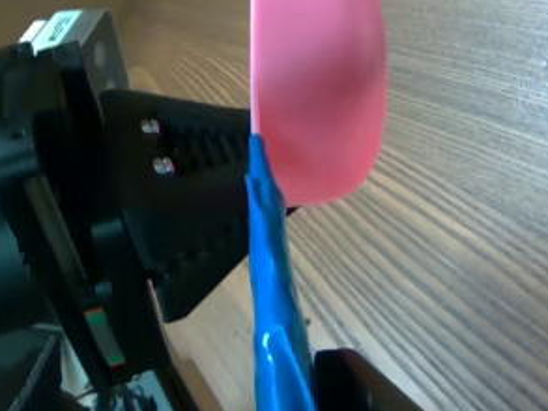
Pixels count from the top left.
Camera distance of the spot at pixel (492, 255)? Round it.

It's 12 in away.

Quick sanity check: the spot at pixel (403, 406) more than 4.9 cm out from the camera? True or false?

True

